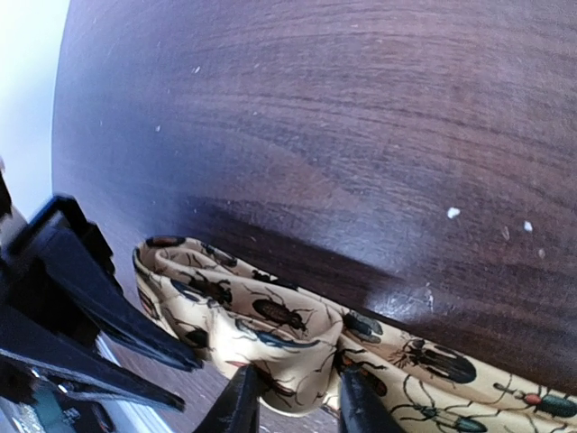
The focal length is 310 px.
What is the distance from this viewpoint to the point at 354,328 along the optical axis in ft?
0.31

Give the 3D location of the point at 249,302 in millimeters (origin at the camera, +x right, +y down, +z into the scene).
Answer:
(-16, 32, 108)

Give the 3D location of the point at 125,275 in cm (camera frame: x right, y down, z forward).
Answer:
(-14.3, 5.2, 23.1)

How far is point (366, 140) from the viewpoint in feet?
0.29

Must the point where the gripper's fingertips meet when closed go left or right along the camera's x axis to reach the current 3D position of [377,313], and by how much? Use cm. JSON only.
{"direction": "right", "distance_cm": 2.6}

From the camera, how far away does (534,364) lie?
6.2 cm

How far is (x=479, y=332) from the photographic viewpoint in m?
0.07

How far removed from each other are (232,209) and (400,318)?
81 millimetres

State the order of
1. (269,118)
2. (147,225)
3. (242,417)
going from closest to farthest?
(242,417) < (269,118) < (147,225)

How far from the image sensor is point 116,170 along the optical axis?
21.4 cm

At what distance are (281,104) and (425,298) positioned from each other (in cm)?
8.2

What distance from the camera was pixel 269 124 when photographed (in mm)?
112

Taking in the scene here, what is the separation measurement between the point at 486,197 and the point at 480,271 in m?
0.02

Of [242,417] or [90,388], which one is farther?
[90,388]

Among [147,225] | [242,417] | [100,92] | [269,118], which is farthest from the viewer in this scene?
[100,92]

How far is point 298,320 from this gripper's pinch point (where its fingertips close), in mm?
20

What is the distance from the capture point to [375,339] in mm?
91

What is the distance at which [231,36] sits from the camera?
0.12 m

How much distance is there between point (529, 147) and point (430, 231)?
1.44 inches

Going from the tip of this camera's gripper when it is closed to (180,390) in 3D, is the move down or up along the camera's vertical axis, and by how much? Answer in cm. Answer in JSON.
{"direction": "down", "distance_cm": 8.4}

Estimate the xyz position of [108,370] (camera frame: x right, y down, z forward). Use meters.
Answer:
(-0.064, 0.054, 0.084)

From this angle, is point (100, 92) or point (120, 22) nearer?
point (120, 22)

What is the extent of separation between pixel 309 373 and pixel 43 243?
0.400ft

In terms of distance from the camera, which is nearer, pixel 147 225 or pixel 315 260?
pixel 315 260

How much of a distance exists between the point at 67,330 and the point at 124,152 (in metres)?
0.14

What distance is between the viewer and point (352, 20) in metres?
0.09

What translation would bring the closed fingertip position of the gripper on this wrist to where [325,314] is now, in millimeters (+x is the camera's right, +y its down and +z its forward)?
(9, -21, 8)
